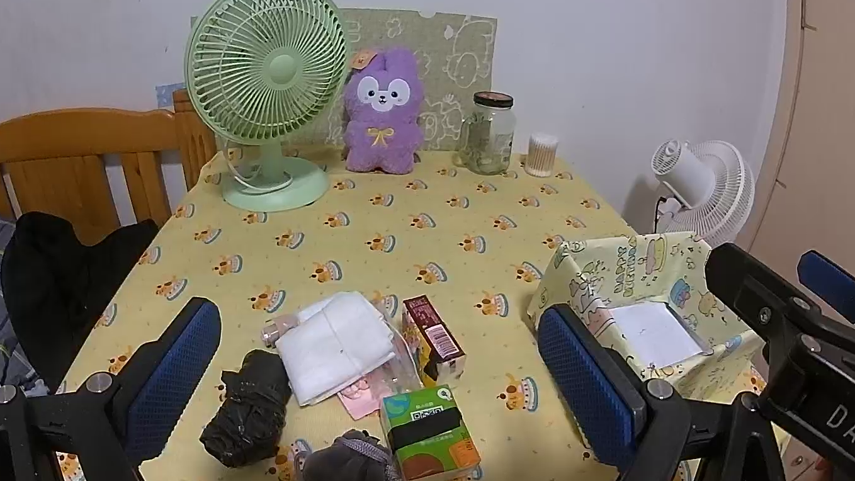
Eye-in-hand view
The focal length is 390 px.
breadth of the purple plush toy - 12.5 cm
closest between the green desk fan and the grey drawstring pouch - The grey drawstring pouch
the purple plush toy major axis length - 21.4 cm
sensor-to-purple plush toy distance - 65.0 cm
